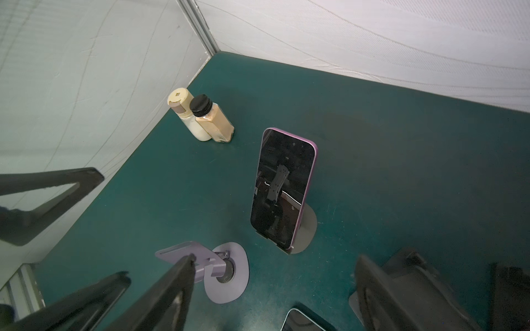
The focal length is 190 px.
<question>If the purple-edged phone were mistakenly moved to exactly where the white bottle near [179, 99] is, would it shift to the left or right?</question>
<answer>left</answer>
<question>If paper is unrolled rightward across the image from beyond both, which of the purple-edged phone or the white bottle near [179, 99] vanishes under it second?</question>
<answer>the purple-edged phone</answer>
<question>If a sonar at the camera pinged, whose echo would come back last, the purple-edged phone or the white bottle near [179, 99]?</question>
<answer>the white bottle</answer>
<question>Cutting away the image from the top down, is the purple-edged phone gone before the white bottle near [179, 99]?</question>
<answer>no</answer>
<question>Considering only the white bottle near [179, 99] and the purple-edged phone, is the purple-edged phone in the background or the foreground?</question>
<answer>the foreground</answer>
